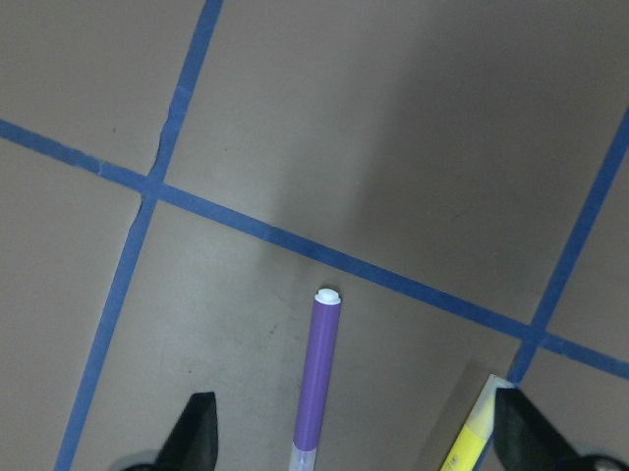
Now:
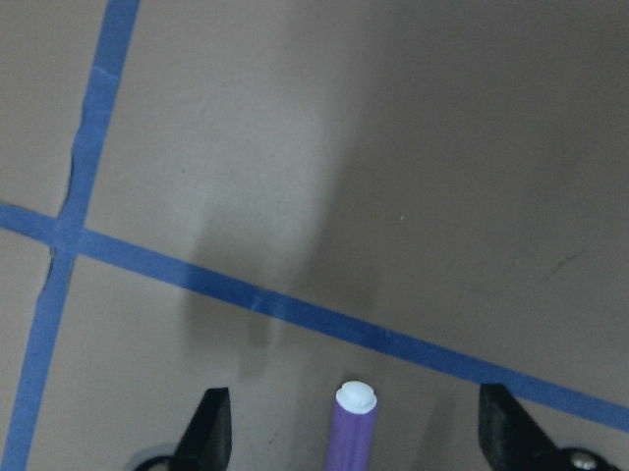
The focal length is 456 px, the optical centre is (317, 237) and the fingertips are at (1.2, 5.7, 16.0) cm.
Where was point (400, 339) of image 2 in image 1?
[357, 262]
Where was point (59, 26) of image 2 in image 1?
[158, 62]
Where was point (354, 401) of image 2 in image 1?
[326, 299]
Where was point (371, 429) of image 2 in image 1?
[336, 318]
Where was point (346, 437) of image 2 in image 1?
[320, 322]
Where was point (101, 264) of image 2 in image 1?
[172, 206]
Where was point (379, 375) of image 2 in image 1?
[343, 285]
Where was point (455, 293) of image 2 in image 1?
[392, 233]
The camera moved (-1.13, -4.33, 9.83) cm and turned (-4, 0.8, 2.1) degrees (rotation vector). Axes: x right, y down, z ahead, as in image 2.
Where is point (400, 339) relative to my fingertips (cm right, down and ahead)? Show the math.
In image 1: (357, 262)
Lens distortion: small
With the camera's turn undone = (357, 262) rotated by (4, -0.8, -2.1) degrees = (351, 229)
Shift in y = 229 - 339 = -110 px
Pixels from centre = 229 - 237 = -8 px
Depth = (focal length × move down - pixels from centre × move ahead) / shift = (456 × (-4.33) - (-8) × 9.83) / (-110) = (-1974.48 - (-78.64)) / (-110) = -1895.84 / (-110) = 17.2 cm
Right of the camera = (x - centre x) × depth / focal length = (400 - 317) × 17.2 / 456 = 3.1 cm
Down from the camera = (y - centre y) × depth / focal length = (339 - 237) × 17.2 / 456 = 3.8 cm
From the fingertips = (right, down, depth) - fingertips = (3.1, 3.8, 17.2) - (1.2, 5.7, 16.0) = (1.9, -1.9, 1.2) cm
Would the fingertips close on that exact spot? maybe
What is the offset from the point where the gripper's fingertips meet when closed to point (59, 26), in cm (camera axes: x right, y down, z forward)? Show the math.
In image 1: (158, 62)
Lens distortion: small
With the camera's turn undone = (158, 62) rotated by (4, -0.8, -2.1) degrees = (139, 30)
Shift in x = 139 - 59 = 80 px
Pixels from centre = 139 - 317 = -178 px
Depth = (focal length × move right - pixels from centre × move ahead) / shift = (456 × (-1.13) - (-178) × 9.83) / 80 = (-515.28 - (-1749.74)) / 80 = 1234.46 / 80 = 15.4 cm
Right of the camera = (x - centre x) × depth / focal length = (59 - 317) × 15.4 / 456 = -8.7 cm
Down from the camera = (y - centre y) × depth / focal length = (26 - 237) × 15.4 / 456 = -7.1 cm
From the fingertips = (right, down, depth) - fingertips = (-8.7, -7.1, 15.4) - (1.2, 5.7, 16.0) = (-9.9, -12.8, -0.6) cm
Would the fingertips close on that exact spot? no
